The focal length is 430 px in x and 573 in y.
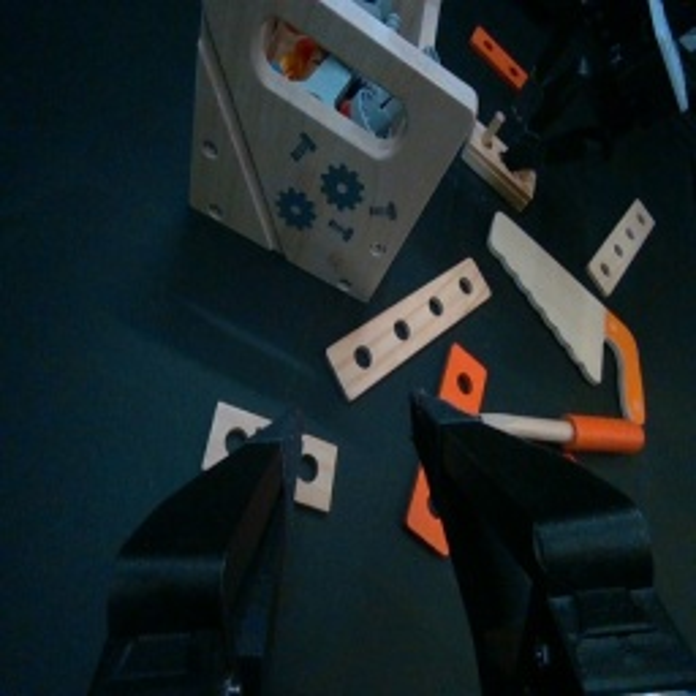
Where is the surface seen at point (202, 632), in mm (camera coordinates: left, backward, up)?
(24, -69, -34)

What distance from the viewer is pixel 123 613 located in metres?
0.068

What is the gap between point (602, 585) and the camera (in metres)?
0.071

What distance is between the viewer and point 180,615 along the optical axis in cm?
6.9

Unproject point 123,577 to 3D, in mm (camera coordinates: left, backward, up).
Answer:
(37, -69, -28)

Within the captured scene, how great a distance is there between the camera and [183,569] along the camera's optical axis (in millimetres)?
70

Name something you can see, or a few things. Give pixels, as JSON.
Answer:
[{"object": "longer three-holed strip", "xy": [411, 327]}, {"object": "orange handle", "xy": [629, 360]}]

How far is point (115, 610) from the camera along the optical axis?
0.224ft

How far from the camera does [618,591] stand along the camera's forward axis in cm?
7.1

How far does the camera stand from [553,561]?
0.232ft

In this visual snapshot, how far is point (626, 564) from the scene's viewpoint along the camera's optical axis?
0.234 ft
